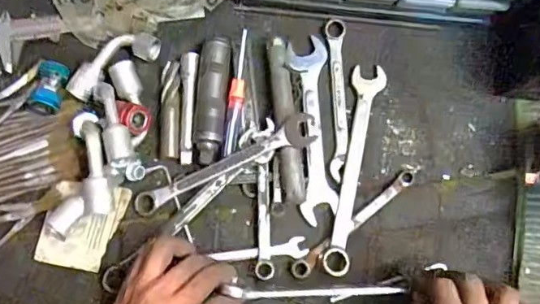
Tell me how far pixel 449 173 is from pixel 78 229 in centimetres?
38.6

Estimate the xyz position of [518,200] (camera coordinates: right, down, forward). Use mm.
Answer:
(256, 49, 557)

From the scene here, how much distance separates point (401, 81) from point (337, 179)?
0.134 metres

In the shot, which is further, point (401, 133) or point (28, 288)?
point (401, 133)

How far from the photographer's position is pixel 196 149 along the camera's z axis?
1.760 feet

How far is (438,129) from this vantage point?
0.572 m

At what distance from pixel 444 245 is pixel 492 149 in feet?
0.380

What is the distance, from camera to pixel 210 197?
0.530 m

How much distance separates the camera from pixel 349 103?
1.868ft

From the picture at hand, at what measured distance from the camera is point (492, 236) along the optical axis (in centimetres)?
55.4

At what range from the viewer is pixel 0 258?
1.659 feet

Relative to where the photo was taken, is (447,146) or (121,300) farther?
(447,146)

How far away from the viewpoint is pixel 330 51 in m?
0.578

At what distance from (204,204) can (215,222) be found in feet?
0.073

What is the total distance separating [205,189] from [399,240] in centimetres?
20.3

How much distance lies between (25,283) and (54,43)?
25.4cm

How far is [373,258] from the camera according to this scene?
531mm

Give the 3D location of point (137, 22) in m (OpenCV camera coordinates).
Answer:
(-0.140, -0.137, 0.542)

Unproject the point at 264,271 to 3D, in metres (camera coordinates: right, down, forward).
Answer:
(-0.006, 0.117, 0.520)

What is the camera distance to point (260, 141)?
54.2 cm
